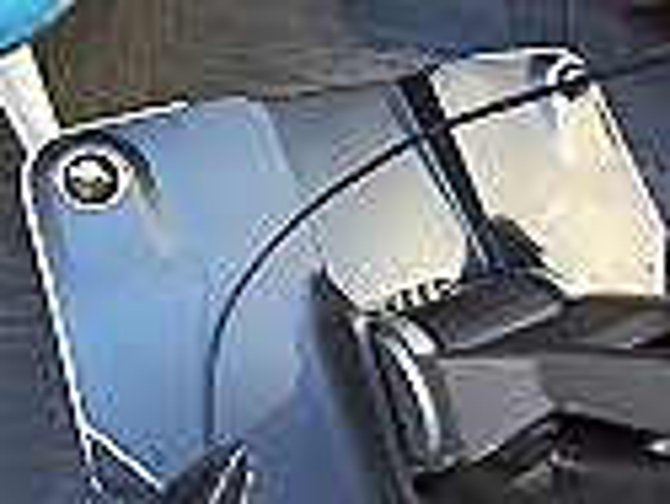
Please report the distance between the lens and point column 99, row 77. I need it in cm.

Roughly 65.9 cm from the viewpoint.

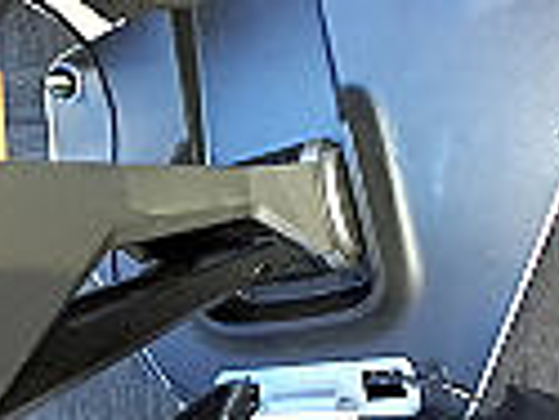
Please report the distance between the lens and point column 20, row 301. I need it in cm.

Roughly 11.8 cm from the viewpoint.

